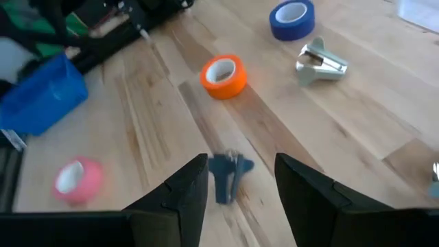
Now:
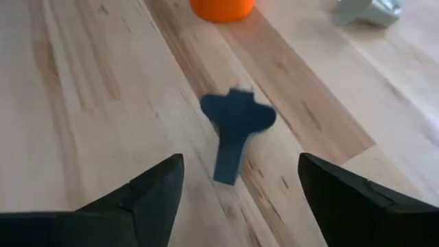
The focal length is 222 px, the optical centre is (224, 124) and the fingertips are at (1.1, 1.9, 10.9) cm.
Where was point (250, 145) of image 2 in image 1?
[241, 181]
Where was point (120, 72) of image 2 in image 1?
[169, 142]
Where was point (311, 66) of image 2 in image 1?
[282, 119]
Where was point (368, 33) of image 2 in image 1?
[326, 87]
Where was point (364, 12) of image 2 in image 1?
[316, 75]
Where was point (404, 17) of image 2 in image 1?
[354, 69]
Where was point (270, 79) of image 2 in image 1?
[255, 133]
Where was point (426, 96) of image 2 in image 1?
[365, 131]
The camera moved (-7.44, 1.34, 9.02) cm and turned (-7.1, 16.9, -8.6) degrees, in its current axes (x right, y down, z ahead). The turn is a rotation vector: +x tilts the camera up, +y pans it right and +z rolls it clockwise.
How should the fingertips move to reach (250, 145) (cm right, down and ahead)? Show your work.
Same point in image 1: (241, 181)
Lens distortion: small
Corrected for the turn = (241, 181) rotated by (7.1, -16.9, 8.6) degrees = (168, 150)
Shift in x = 168 − 250 = -82 px
Pixels from centre = 168 − 224 = -56 px
Depth = (focal length × move right − pixels from centre × move ahead) ÷ shift = (222 × (-7.44) − (-56) × 9.02) ÷ (-82) = (-1651.68 − (-505.12)) ÷ (-82) = -1146.56 ÷ (-82) = 14.0 cm
Right of the camera = (x − centre x) × depth ÷ focal length = (250 − 224) × 14.0 ÷ 222 = 1.6 cm
Down from the camera = (y − centre y) × depth ÷ focal length = (145 − 124) × 14.0 ÷ 222 = 1.3 cm
Offset = (right, down, depth) − fingertips = (1.6, 1.3, 14.0) − (1.1, 1.9, 10.9) = (0.5, -0.6, 3.1) cm
Between the fingers? no
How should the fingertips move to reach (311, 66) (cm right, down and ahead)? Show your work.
Same point in image 1: (282, 119)
Lens distortion: small
Corrected for the turn = (282, 119) rotated by (7.1, -16.9, 8.6) degrees = (218, 95)
Shift in x = 218 − 311 = -93 px
Pixels from centre = 218 − 224 = -6 px
Depth = (focal length × move right − pixels from centre × move ahead) ÷ shift = (222 × (-7.44) − (-6) × 9.02) ÷ (-93) = (-1651.68 − (-54.12)) ÷ (-93) = -1597.56 ÷ (-93) = 17.2 cm
Right of the camera = (x − centre x) × depth ÷ focal length = (311 − 224) × 17.2 ÷ 222 = 6.7 cm
Down from the camera = (y − centre y) × depth ÷ focal length = (66 − 124) × 17.2 ÷ 222 = -4.5 cm
Offset = (right, down, depth) − fingertips = (6.7, -4.5, 17.2) − (1.1, 1.9, 10.9) = (5.6, -6.4, 6.3) cm
Between the fingers? no
